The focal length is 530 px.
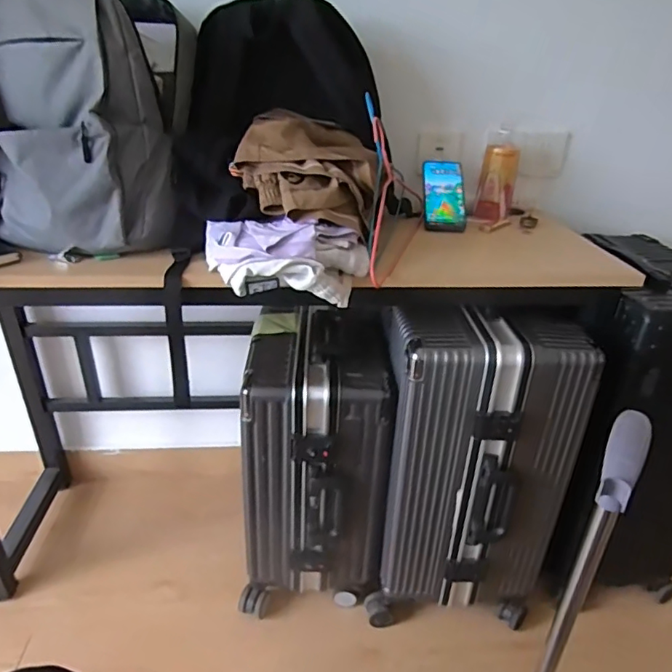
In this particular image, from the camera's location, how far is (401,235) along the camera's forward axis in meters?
0.96

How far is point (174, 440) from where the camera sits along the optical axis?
1380 mm

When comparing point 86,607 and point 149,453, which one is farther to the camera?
point 149,453

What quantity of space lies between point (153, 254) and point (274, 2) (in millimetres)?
424

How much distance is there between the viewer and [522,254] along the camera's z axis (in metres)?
0.91

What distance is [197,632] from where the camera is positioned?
1012mm

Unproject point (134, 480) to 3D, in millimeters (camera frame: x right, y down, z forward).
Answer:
(-507, 364, 1332)

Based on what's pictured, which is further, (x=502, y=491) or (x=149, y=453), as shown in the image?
(x=149, y=453)

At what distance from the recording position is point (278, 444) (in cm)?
86.8

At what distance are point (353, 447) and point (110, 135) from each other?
1.976 ft

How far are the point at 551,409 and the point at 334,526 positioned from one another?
427mm

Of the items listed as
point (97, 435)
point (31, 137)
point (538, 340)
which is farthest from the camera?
point (97, 435)

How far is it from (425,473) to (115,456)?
0.85m

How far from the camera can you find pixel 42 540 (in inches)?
46.25

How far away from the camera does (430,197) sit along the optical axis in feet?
3.29

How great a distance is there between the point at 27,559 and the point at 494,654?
960 millimetres

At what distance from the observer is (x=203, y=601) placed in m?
1.07

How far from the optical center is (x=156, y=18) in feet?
2.72

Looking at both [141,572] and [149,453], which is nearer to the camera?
[141,572]

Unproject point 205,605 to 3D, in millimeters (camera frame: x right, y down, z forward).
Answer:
(-261, 539, 1058)

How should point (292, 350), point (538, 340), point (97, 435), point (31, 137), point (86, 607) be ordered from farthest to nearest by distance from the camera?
point (97, 435) → point (86, 607) → point (292, 350) → point (538, 340) → point (31, 137)

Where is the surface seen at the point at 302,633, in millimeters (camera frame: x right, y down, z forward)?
(-66, 579, 1030)

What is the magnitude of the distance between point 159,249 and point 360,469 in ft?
1.60
